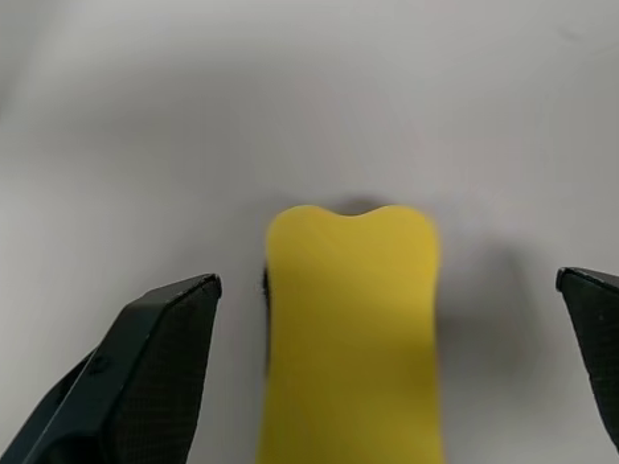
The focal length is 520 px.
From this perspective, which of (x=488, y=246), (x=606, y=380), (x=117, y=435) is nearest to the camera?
(x=117, y=435)

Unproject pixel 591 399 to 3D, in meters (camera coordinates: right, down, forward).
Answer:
(0.059, 0.035, 0.104)

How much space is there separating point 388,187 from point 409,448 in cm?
6.5

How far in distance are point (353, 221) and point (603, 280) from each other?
0.164 feet

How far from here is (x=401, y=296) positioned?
0.108m

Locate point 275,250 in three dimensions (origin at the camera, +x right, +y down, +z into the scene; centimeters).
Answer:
(-0.7, 0.4, 11.1)

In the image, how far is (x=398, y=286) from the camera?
0.109 metres

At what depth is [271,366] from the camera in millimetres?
103

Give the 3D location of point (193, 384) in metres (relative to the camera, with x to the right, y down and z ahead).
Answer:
(-0.019, 0.025, 0.087)

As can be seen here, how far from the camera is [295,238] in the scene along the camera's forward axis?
4.42 inches

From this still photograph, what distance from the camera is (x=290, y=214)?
11.4 cm

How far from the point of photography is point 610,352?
83 mm

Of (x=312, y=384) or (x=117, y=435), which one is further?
(x=312, y=384)

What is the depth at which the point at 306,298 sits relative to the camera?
0.351 feet

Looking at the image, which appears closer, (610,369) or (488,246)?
(610,369)

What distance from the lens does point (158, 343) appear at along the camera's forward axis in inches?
2.88

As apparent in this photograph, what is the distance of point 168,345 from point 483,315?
0.077 metres

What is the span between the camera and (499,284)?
4.92 inches

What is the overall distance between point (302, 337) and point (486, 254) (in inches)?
2.11

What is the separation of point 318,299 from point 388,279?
0.015 metres

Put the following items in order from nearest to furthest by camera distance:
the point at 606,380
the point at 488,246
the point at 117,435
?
the point at 117,435 < the point at 606,380 < the point at 488,246

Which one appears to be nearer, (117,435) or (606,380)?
(117,435)

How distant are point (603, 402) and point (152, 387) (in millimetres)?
74
